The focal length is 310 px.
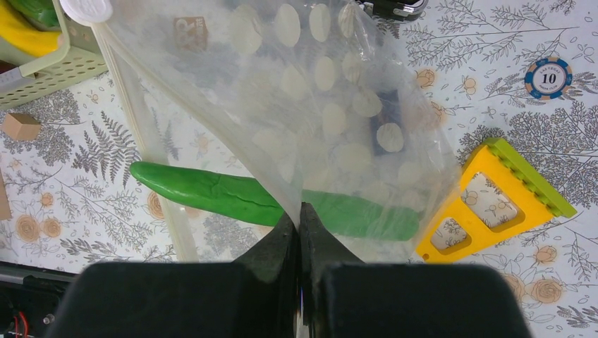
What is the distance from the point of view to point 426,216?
30.6 centimetres

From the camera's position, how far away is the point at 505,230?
0.30 metres

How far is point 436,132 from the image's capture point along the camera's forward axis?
0.32 m

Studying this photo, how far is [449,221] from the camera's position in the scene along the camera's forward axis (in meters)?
0.32

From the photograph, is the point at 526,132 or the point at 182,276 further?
the point at 526,132

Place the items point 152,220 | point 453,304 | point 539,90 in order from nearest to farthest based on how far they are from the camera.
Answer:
point 453,304
point 539,90
point 152,220

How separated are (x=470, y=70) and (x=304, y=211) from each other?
271 millimetres

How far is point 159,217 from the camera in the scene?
385mm

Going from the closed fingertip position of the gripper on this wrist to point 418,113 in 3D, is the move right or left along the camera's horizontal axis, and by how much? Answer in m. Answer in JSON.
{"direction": "right", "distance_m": 0.121}

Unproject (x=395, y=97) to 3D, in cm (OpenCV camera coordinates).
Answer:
(9.6, -7.6, 31.0)

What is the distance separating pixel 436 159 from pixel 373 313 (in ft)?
1.03

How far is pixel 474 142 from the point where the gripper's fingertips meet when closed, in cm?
24.7

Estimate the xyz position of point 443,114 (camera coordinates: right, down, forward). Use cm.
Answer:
(14.7, -6.0, 31.5)

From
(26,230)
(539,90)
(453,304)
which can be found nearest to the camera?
(453,304)

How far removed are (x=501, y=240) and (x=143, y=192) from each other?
1.355 ft

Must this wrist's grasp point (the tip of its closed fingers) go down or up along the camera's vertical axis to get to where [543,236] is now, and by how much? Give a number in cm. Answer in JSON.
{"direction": "down", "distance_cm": 4.8}

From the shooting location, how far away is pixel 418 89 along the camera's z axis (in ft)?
1.03

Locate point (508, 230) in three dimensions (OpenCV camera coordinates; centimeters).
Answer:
(20.7, 5.8, 30.3)

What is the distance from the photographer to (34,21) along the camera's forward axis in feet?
1.19

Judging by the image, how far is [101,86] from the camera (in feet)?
1.25

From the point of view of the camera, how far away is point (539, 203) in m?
0.29

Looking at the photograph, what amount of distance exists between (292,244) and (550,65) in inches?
13.17

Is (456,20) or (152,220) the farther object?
(152,220)

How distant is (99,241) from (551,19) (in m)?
0.58

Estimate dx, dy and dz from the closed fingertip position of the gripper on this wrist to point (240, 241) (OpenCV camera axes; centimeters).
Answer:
(-7.3, 6.5, 22.0)

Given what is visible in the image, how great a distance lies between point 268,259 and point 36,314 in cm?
53.5
